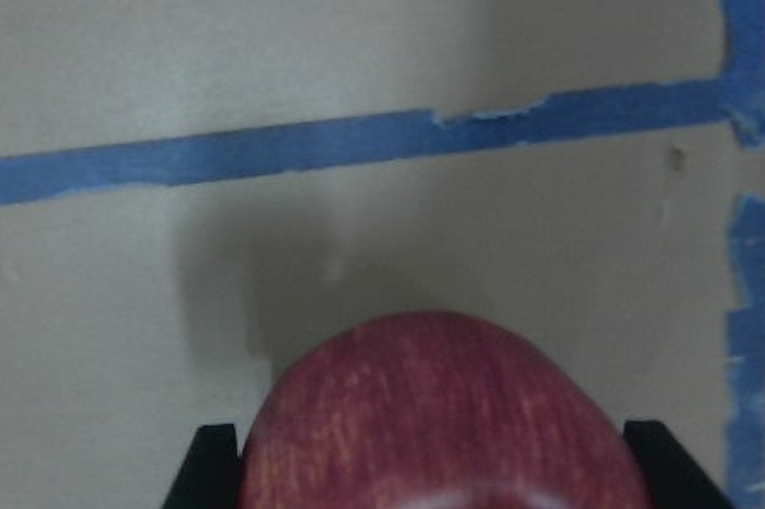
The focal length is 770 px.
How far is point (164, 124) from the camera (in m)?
0.156
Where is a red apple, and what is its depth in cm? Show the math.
Position in the image: (423, 444)
Edge pixels: (248, 441), (622, 441)
Size in pixels = 622 - 248 = 374 px
Physical size ≈ 6.6 cm
Depth = focal length × physical size / size in pixels = 770 × 6.6 / 374 = 13.6 cm
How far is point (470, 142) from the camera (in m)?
0.157
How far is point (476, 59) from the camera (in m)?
0.153
